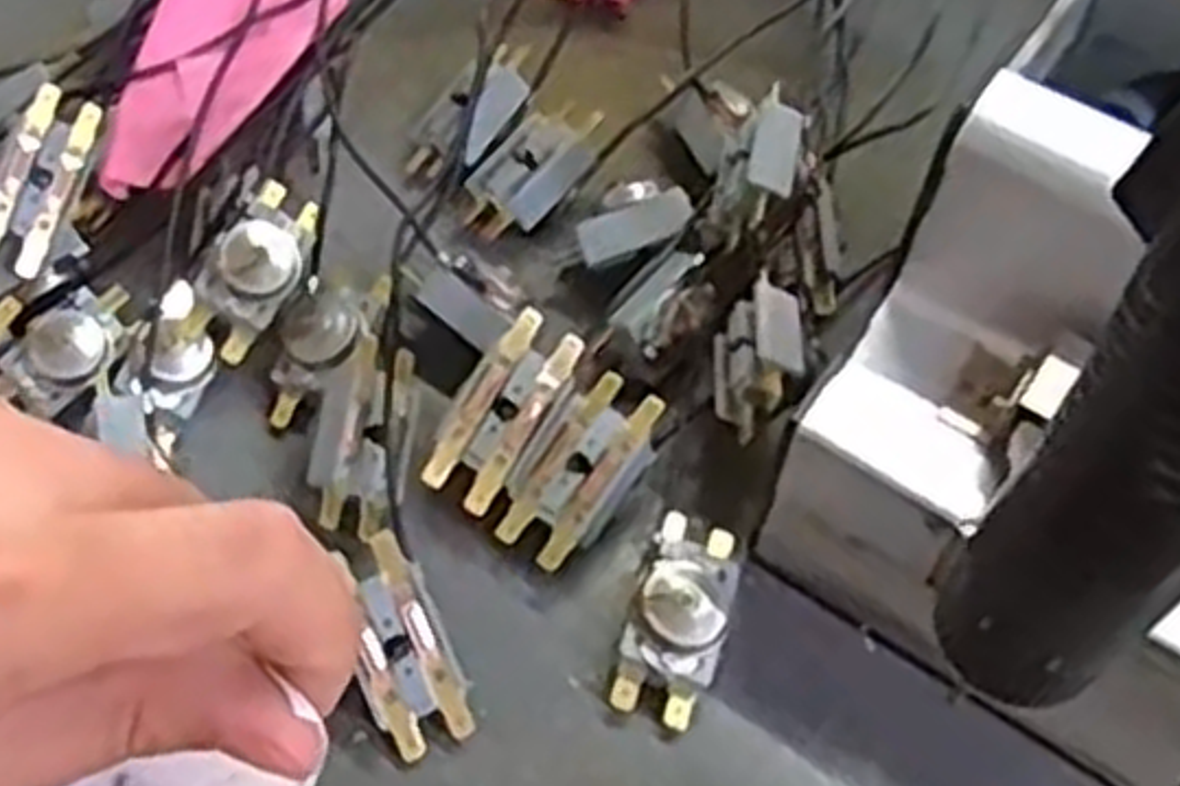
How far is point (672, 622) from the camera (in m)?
0.405
